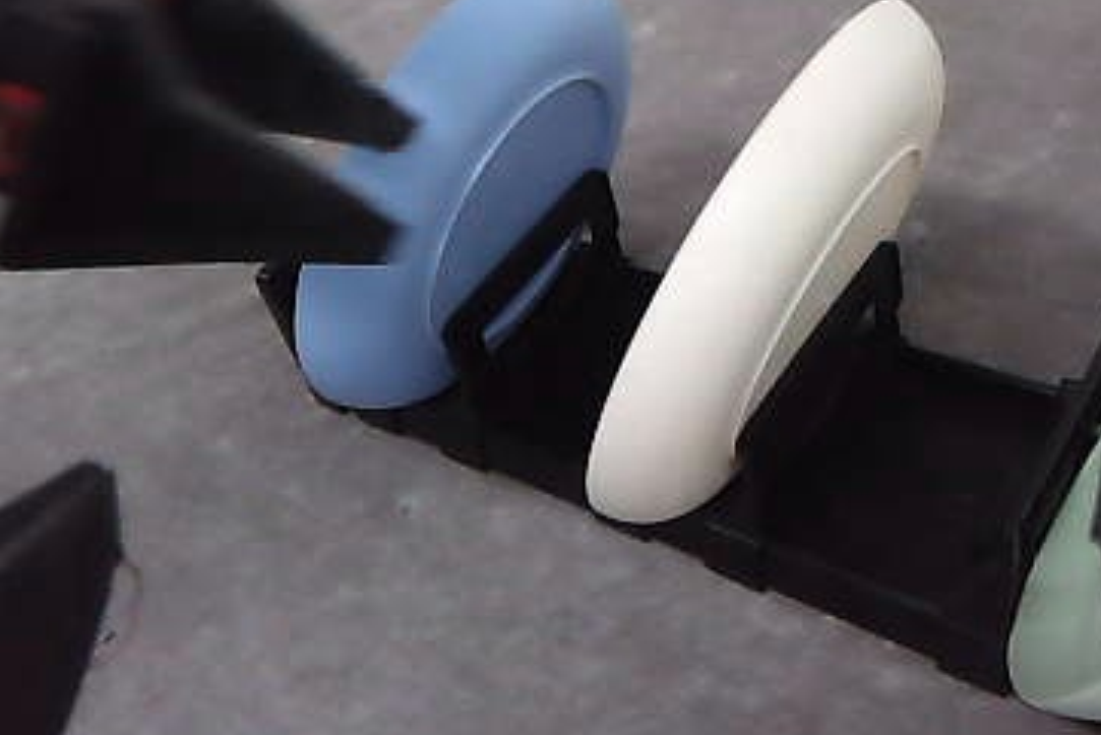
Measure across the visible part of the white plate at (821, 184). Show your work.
Real span ≈ 18.4 cm
Opposite edges: (600, 511), (929, 30)
Apparent span = √((929 − 600)² + (511 − 30)²) = 583 px
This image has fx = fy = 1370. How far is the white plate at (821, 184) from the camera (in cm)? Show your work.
Depth = focal length × real span ÷ apparent span = 1370 × 18.4 ÷ 583 = 43.2 cm
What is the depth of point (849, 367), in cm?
52.7
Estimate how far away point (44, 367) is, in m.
0.69
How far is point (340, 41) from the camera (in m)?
0.88
